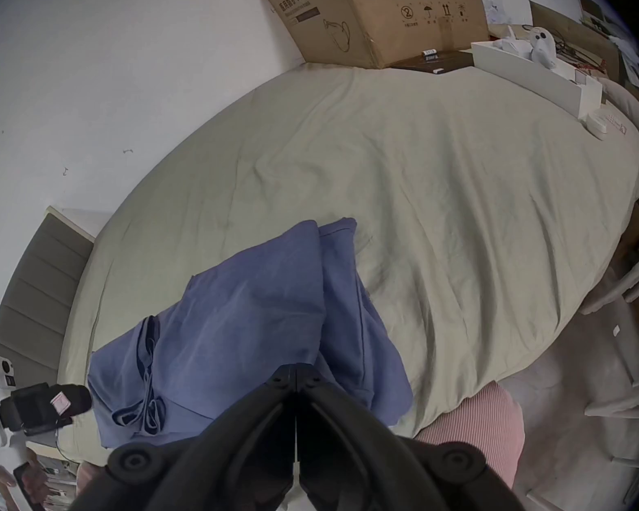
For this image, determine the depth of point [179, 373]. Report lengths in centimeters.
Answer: About 18.2 centimetres
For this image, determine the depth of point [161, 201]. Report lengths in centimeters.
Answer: About 51.7 centimetres
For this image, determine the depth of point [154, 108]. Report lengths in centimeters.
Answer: About 71.7 centimetres
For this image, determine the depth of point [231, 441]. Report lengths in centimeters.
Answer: About 4.7 centimetres
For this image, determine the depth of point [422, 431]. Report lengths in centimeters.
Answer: About 12.2 centimetres
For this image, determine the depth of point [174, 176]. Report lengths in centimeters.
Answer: About 58.4 centimetres
